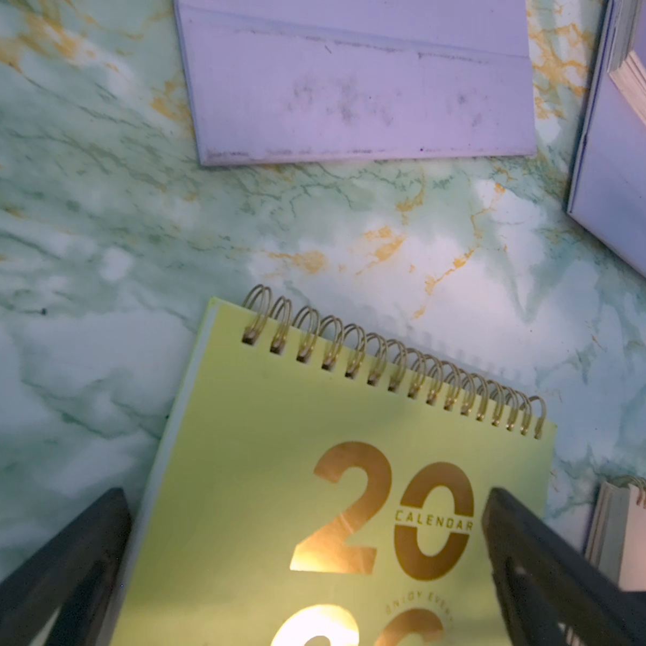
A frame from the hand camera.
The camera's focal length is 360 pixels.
<question>How far is the yellow calendar from the end effector fingertips?
A: 0.6 inches
B: 1.1 inches</question>
<answer>B</answer>
